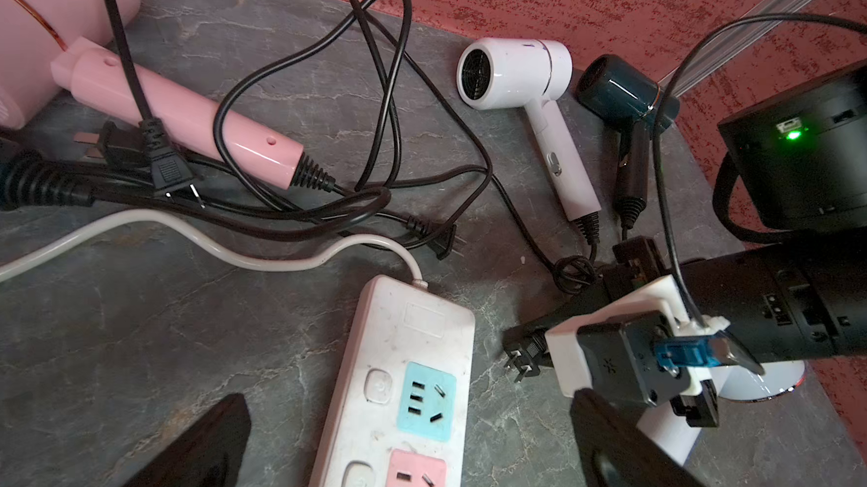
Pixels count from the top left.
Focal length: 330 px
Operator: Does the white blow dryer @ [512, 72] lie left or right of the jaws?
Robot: right
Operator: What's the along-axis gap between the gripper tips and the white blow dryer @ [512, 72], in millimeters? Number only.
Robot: 293
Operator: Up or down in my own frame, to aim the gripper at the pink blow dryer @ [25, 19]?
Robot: up
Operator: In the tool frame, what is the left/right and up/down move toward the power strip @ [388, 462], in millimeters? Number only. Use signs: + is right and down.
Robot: -11, 97
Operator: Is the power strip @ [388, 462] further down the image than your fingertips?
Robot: yes
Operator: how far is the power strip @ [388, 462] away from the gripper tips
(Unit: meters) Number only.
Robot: 0.105
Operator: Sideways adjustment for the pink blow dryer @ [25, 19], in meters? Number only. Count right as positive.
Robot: -0.192
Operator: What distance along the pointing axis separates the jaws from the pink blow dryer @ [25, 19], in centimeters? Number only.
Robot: 12.7
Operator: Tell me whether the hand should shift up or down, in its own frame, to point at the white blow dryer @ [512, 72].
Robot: up
